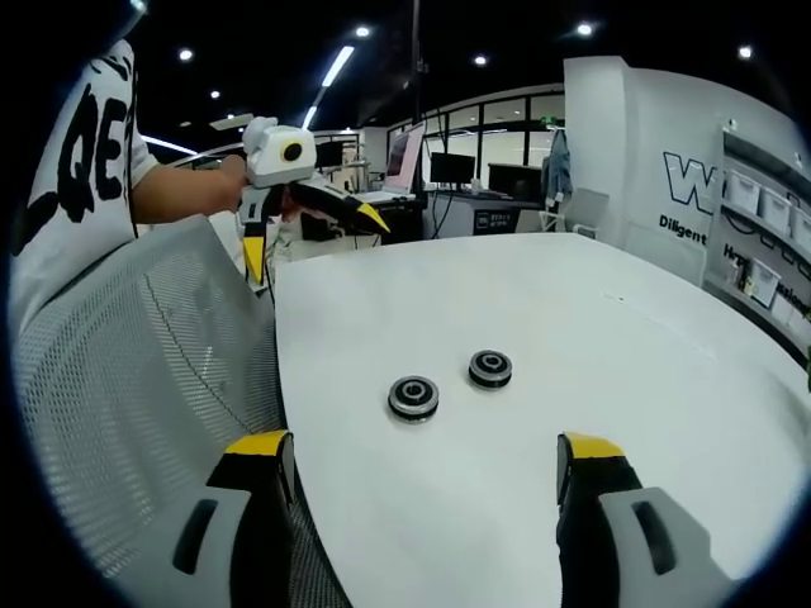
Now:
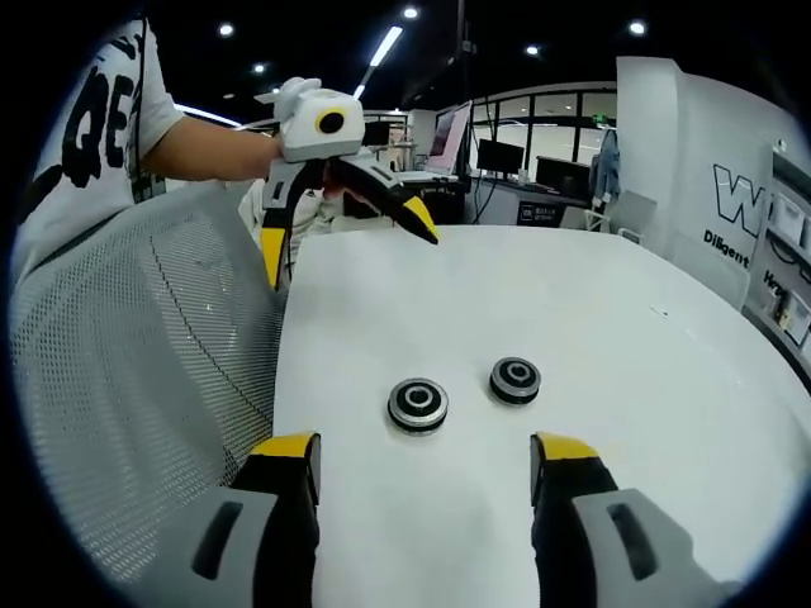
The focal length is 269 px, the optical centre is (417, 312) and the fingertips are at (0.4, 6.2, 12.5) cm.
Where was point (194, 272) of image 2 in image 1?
[187, 306]
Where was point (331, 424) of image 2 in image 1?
[339, 423]
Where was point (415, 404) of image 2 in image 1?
[411, 396]
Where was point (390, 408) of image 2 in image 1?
[391, 401]
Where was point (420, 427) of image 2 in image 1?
[418, 415]
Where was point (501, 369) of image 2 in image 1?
[477, 360]
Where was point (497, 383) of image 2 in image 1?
[475, 372]
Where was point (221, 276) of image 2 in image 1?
[211, 308]
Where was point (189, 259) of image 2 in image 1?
[182, 293]
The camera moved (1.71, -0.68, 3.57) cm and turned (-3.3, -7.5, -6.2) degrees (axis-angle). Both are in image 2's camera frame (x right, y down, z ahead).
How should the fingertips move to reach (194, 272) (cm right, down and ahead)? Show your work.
Same point in image 1: (187, 306)
Lens distortion: too large to triangulate
Estimated depth ≈ 18.7 cm
Right of the camera ≈ -21.0 cm
Down from the camera ≈ -3.7 cm
From the fingertips = (right, down, depth) - fingertips = (-21.0, -3.7, 18.7) - (0.4, 6.2, 12.5) = (-21.4, -9.9, 6.2) cm
Between the fingers? no
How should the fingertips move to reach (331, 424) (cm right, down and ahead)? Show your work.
Same point in image 1: (339, 423)
Lens distortion: small
With the camera's turn undone = (339, 423) rotated by (3.3, 7.5, 6.2) degrees = (367, 396)
Disparity in x = 367 - 331 = 36 px
Pixels from centre = 367 - 417 = -50 px
Depth = (focal length · move right - pixels from centre · move ahead) / disparity = (269 · 1.71 - (-50) · 3.57) / 36 = (459.99 - (-178.5)) / 36 = 638.49 / 36 = 17.7 cm
Right of the camera ≈ -6.3 cm
Down from the camera ≈ 8.2 cm
From the fingertips = (right, down, depth) - fingertips = (-6.3, 8.2, 17.7) - (0.4, 6.2, 12.5) = (-6.7, 2.0, 5.2) cm
Between the fingers? no
